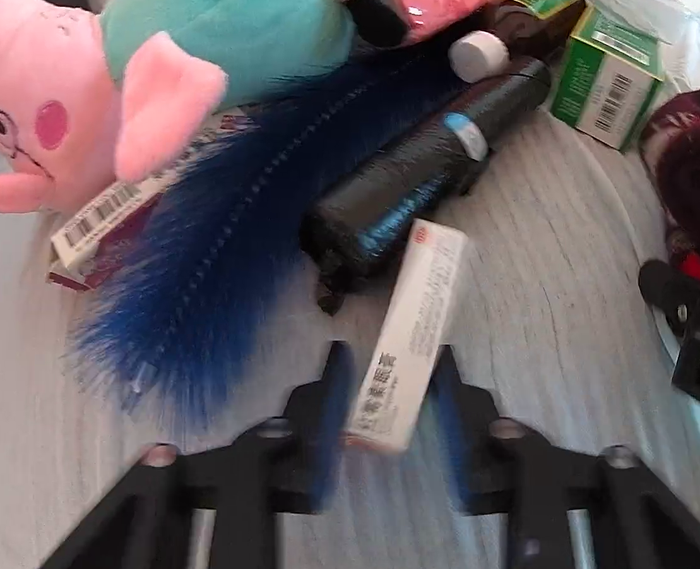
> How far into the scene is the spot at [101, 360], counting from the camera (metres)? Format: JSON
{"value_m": 0.147}
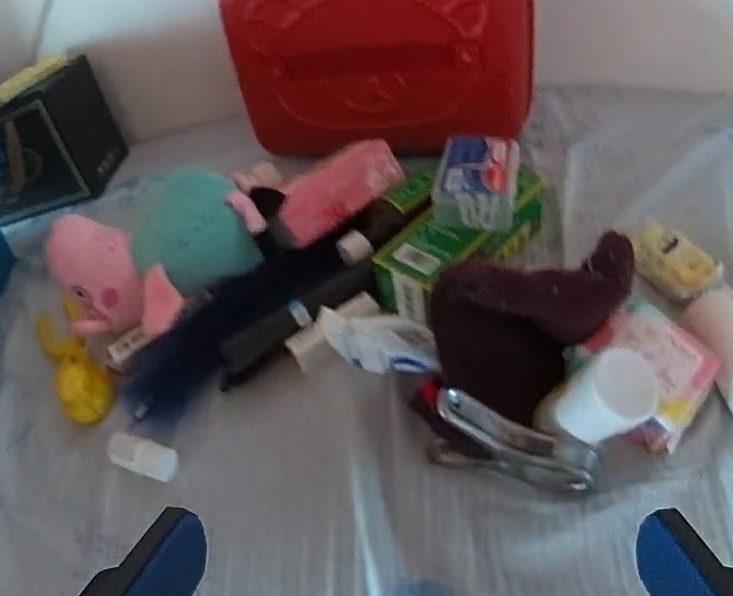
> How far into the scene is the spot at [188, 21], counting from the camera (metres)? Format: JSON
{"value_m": 0.574}
